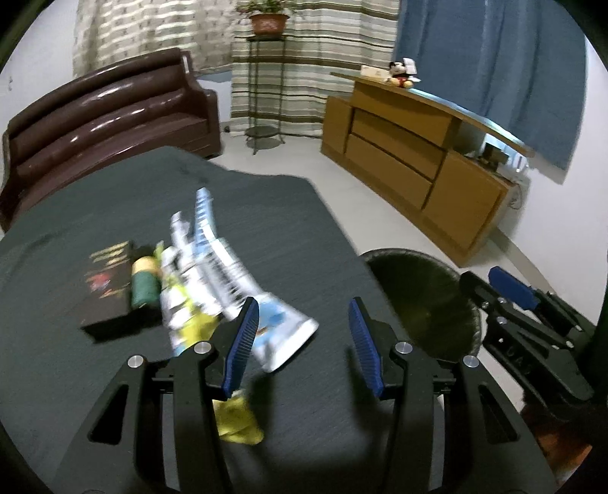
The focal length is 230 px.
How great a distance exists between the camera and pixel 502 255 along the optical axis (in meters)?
1.115

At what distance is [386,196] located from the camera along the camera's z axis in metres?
1.338

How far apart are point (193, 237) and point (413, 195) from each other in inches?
46.98

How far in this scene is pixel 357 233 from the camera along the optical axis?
1146 millimetres

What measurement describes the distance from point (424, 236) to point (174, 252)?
1.253m

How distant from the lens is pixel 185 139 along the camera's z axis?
1.372 m

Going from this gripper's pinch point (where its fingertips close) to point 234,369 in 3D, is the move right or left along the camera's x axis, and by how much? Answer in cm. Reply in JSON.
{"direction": "left", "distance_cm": 2.4}

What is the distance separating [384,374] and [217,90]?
240.0 centimetres

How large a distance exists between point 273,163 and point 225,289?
158.9 centimetres

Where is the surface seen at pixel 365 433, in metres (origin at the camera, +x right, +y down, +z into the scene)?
(0.038, 0.116, 0.107)

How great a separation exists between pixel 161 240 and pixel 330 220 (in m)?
0.180

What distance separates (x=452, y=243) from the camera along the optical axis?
1011 millimetres

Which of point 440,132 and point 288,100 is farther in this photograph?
point 288,100

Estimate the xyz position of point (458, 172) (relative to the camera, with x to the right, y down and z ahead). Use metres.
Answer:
(0.680, -0.328, 0.839)

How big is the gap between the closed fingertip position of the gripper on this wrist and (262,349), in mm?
42

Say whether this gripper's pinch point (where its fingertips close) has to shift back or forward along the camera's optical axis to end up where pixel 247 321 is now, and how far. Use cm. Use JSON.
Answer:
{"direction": "back", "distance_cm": 3.4}

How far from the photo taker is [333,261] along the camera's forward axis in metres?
0.207

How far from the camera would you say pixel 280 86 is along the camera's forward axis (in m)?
1.607

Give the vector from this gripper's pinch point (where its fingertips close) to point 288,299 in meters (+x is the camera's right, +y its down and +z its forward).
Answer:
(-0.013, 0.006, 0.046)

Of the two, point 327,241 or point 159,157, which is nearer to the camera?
point 327,241

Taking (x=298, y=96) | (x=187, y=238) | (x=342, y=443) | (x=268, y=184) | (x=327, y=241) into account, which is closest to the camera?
(x=342, y=443)

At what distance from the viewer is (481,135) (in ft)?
2.967

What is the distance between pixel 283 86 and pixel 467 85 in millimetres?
1430

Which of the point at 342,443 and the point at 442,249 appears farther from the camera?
the point at 442,249

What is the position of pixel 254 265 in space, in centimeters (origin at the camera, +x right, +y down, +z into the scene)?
(-4.4, 1.6, 19.7)

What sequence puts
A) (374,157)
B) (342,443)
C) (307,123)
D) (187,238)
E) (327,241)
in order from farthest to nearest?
(307,123) → (374,157) → (327,241) → (187,238) → (342,443)

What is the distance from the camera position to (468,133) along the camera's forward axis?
828 millimetres
